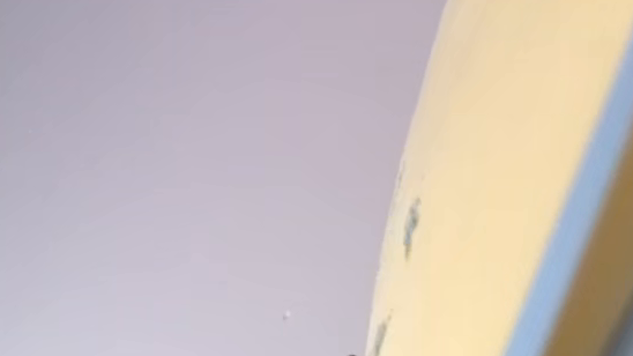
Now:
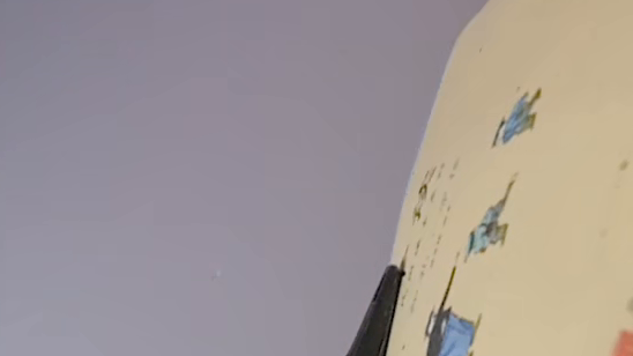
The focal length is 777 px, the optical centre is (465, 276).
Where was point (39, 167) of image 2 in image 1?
[116, 231]
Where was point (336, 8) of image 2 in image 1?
[377, 27]
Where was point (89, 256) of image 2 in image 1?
[169, 312]
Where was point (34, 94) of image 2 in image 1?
[103, 160]
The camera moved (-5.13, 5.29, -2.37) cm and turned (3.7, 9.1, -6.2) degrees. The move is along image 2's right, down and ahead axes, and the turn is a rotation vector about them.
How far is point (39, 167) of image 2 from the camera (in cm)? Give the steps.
In image 1: (116, 231)
Lens distortion: small, but non-square pixels can throw off triangulation
Depth by eye ≈ 65.7 cm
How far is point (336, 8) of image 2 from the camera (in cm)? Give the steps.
In image 1: (377, 27)
Lens distortion: small, but non-square pixels can throw off triangulation
Depth by eye ≈ 72.4 cm
